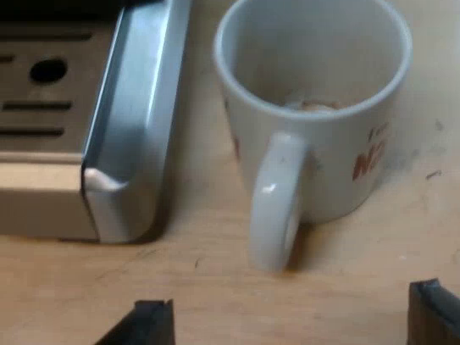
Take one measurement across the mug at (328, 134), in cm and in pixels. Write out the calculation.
True size ≈ 7.3 cm
Edges: (230, 134), (389, 134)
Size in the image = 389 − 230 = 159 px
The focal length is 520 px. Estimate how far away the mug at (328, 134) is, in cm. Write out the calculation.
Depth = focal length × true size ÷ size in the image = 520 × 7.3 ÷ 159 = 23.9 cm
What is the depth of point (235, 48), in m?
0.24
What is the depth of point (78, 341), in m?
0.26
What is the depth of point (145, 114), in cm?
25.8
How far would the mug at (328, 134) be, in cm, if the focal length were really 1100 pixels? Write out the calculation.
Depth = focal length × true size ÷ size in the image = 1100 × 7.3 ÷ 159 = 50.5 cm
